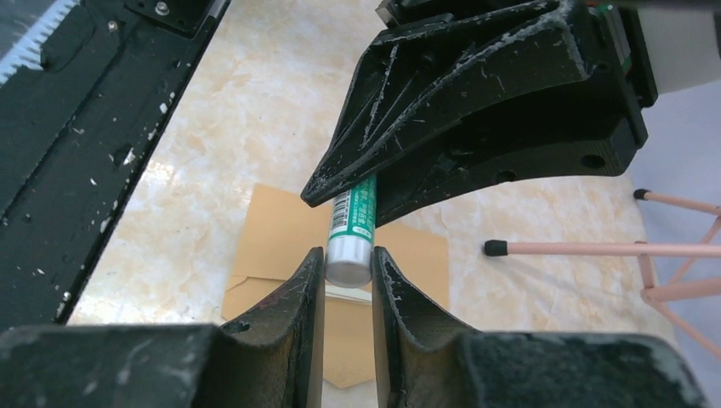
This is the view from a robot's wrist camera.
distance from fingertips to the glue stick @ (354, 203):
0.9 inches
